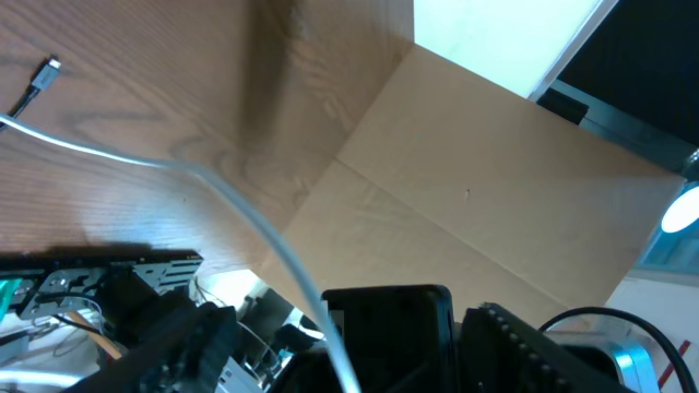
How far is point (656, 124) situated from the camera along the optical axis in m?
0.855

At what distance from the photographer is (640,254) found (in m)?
0.831

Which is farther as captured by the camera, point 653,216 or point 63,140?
point 653,216

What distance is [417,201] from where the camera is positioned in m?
0.960

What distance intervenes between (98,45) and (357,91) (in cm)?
63.4

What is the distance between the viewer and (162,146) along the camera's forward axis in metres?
0.455

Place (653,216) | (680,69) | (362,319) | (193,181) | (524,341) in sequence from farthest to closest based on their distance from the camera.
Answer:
(653,216), (680,69), (193,181), (362,319), (524,341)

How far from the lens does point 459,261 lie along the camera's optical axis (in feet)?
3.012

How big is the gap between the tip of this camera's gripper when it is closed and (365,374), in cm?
5.5

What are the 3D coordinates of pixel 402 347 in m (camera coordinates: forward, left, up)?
(0.143, -0.020, -0.061)

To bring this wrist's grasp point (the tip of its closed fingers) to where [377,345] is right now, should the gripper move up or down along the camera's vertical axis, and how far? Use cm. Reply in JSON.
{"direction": "down", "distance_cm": 3.0}

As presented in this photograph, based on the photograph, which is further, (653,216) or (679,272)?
(679,272)

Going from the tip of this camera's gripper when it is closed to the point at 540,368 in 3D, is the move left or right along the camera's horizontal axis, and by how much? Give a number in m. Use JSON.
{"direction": "right", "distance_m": 0.037}

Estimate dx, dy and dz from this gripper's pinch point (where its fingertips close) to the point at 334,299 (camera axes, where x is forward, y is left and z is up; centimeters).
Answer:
(7.4, 0.7, -1.5)

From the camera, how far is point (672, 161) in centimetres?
85.1

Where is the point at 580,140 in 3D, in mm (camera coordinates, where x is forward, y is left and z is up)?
(895, -582, 144)

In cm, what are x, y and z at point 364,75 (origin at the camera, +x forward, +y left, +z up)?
(86.8, -3.0, 29.6)

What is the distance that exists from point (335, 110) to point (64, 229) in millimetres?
587

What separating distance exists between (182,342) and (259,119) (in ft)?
1.848

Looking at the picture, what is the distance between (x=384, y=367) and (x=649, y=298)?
257.0 centimetres

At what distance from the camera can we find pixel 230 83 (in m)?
0.494

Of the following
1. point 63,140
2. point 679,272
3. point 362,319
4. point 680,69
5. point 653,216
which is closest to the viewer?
point 362,319

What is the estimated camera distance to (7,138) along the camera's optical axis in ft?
0.990

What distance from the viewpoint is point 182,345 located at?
0.244ft

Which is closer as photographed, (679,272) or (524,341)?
(524,341)

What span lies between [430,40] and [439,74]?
0.307 feet

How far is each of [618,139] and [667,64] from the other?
9.04 inches
